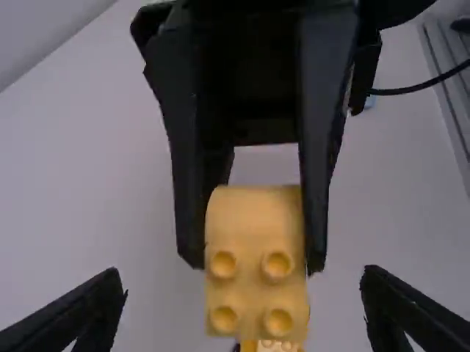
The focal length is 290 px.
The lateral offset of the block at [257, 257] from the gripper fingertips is 0.004 m to the right.
